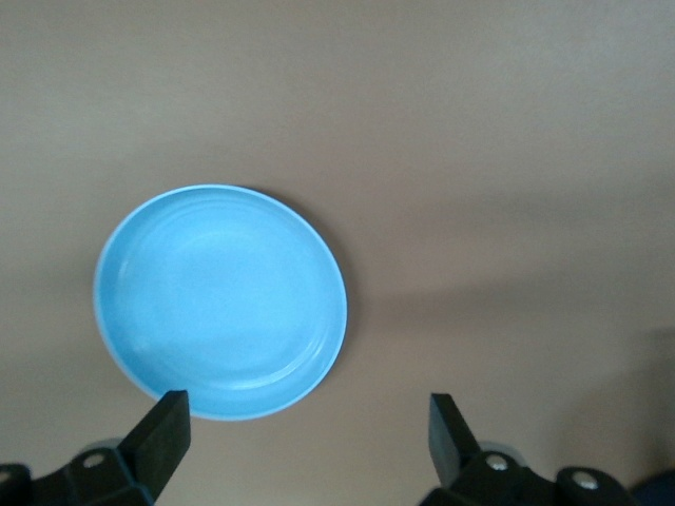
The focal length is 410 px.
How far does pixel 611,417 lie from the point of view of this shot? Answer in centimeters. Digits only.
38.0
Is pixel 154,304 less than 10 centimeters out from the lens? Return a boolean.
false
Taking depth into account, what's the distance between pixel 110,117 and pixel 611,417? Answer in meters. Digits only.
0.509
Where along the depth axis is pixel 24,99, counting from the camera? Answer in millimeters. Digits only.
311
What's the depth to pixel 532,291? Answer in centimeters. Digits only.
34.9
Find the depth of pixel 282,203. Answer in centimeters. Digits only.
30.5
